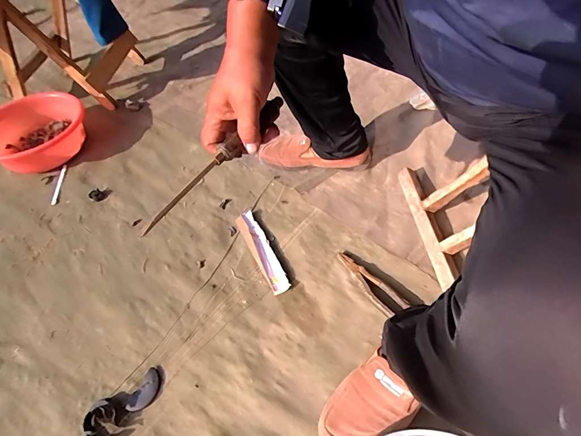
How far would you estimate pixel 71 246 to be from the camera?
28.94 inches

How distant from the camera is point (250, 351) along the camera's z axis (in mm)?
589

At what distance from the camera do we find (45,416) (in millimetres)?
548

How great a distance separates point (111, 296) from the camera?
661 millimetres

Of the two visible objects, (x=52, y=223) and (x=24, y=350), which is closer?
(x=24, y=350)

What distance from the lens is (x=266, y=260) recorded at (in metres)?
0.69

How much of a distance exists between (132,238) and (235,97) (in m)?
0.50

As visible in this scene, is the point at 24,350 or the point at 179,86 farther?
the point at 179,86

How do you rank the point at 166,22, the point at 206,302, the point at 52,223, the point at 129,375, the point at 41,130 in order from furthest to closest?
the point at 166,22, the point at 41,130, the point at 52,223, the point at 206,302, the point at 129,375

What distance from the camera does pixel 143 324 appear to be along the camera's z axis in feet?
2.07

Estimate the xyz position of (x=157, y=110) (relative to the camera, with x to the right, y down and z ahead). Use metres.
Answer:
(-0.380, -0.309, 1.009)

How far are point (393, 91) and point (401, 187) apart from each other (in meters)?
0.36

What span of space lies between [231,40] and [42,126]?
88.0 cm

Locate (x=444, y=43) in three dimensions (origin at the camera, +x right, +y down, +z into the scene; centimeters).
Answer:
(11.9, -13.5, 27.3)

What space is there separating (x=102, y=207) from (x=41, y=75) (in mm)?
661

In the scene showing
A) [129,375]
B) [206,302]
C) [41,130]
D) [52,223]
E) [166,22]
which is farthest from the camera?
[166,22]

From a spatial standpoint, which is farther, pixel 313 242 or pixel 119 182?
pixel 119 182

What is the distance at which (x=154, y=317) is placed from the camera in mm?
639

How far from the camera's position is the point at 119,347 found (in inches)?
23.64

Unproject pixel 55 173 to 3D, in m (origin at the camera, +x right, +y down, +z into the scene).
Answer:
(-0.588, -0.111, 0.883)

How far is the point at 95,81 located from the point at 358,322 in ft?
2.96

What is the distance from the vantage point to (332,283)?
64.0 cm

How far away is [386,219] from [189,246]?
0.41 meters
